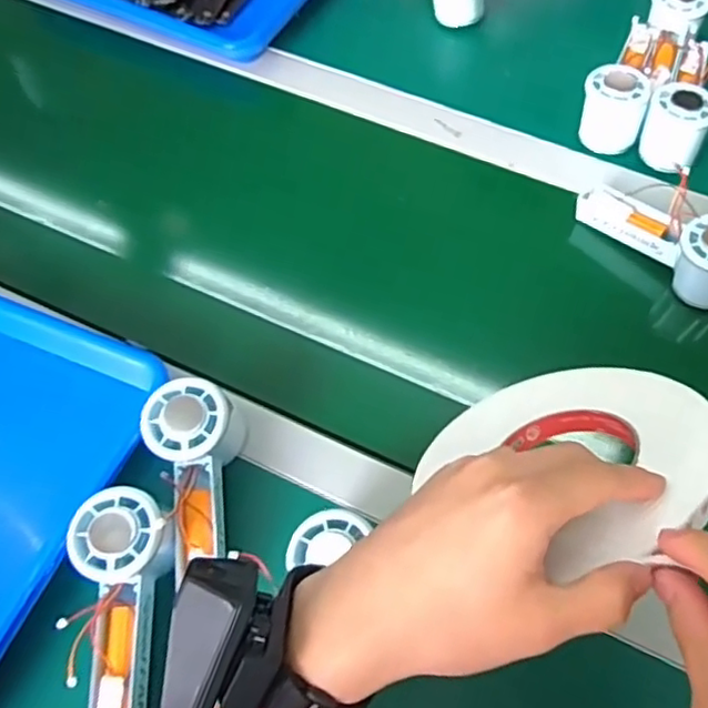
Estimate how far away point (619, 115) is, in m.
0.612
